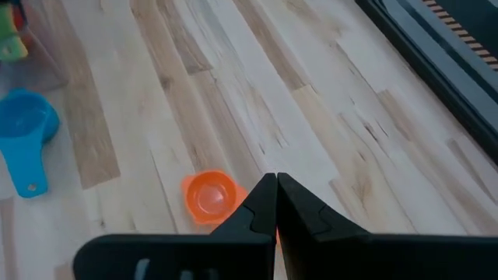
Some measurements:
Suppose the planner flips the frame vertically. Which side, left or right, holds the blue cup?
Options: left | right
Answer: left
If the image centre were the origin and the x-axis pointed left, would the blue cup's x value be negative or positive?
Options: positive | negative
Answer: positive
